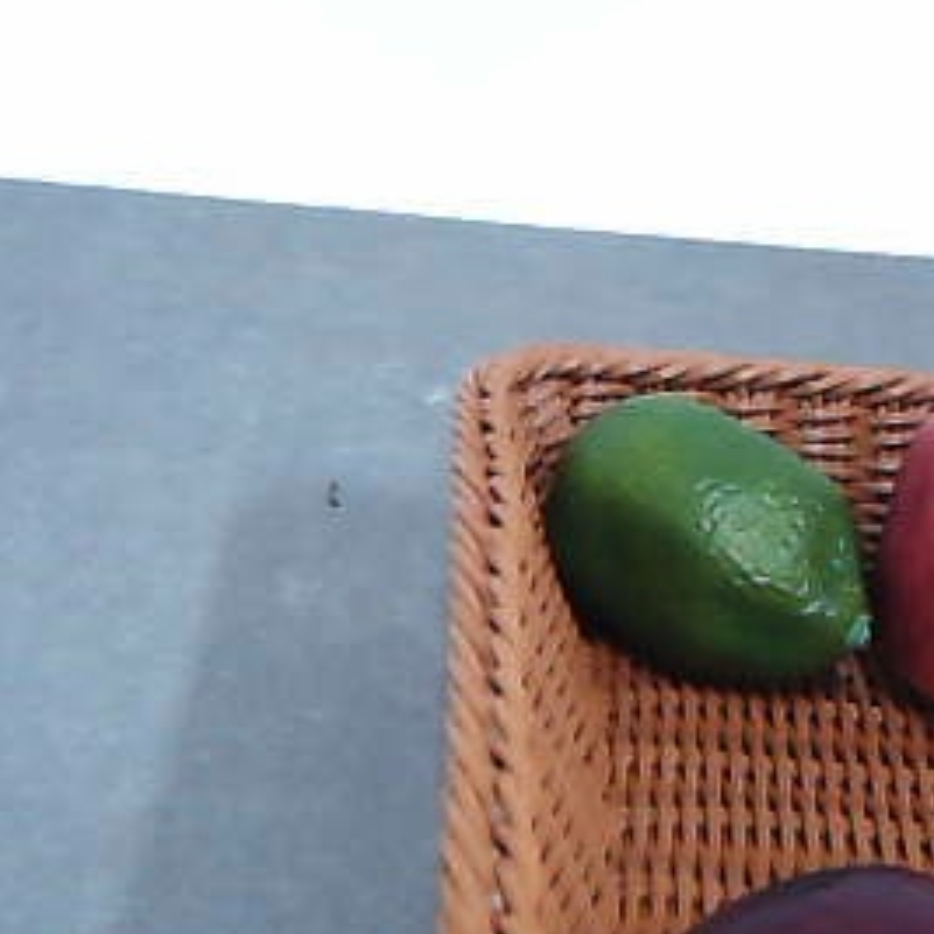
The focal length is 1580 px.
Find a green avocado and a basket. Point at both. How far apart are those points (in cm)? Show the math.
Green avocado: pixel (704, 543), depth ~ 34.8 cm
Basket: pixel (617, 795), depth ~ 33.4 cm
Difference across the image ~ 5.8 cm
Depth difference = 34.8 - 33.4 = 1.4 cm
Distance = sqrt(difference across the image**2 + depth difference**2) = sqrt(5.8**2 + 1.4**2) = 6.0 cm
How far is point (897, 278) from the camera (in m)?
0.700
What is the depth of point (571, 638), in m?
0.361
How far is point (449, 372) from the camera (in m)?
0.555
